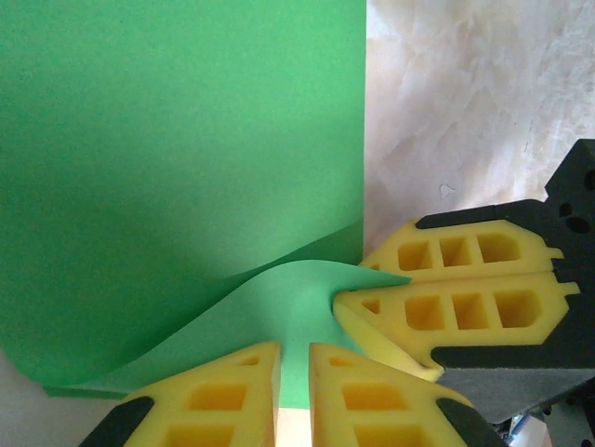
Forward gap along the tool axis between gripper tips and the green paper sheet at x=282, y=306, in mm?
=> 14
